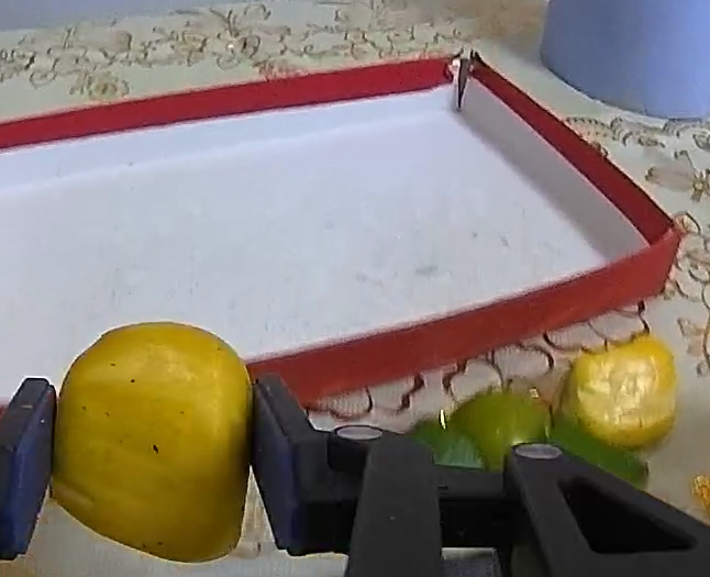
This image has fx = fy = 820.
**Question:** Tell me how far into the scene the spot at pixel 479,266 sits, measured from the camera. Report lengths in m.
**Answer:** 0.370m

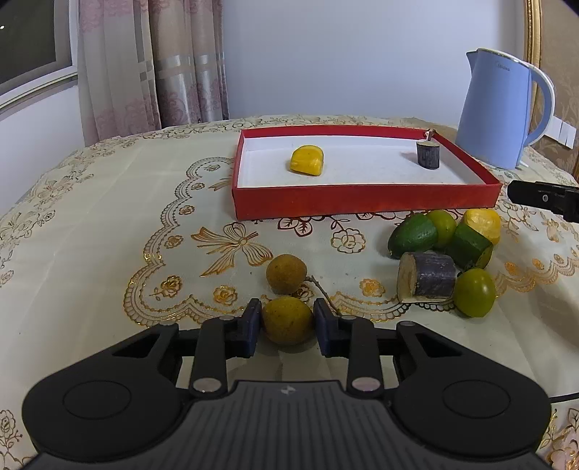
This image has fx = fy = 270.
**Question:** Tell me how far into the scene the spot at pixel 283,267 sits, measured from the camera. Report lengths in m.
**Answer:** 0.177m

